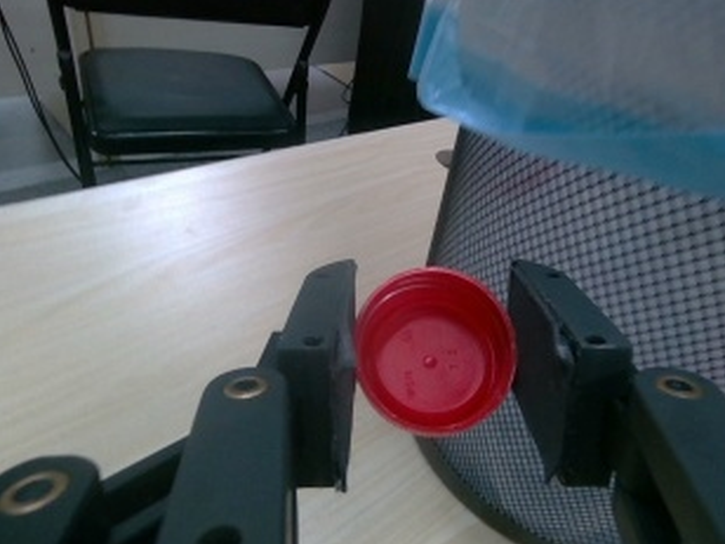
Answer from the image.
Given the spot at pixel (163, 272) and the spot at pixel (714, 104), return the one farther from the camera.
the spot at pixel (163, 272)
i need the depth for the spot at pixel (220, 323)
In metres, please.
0.311 m
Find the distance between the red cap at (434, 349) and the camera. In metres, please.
0.094 m
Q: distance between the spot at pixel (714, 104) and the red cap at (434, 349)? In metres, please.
0.078 m
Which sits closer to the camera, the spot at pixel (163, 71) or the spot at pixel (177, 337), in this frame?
the spot at pixel (177, 337)
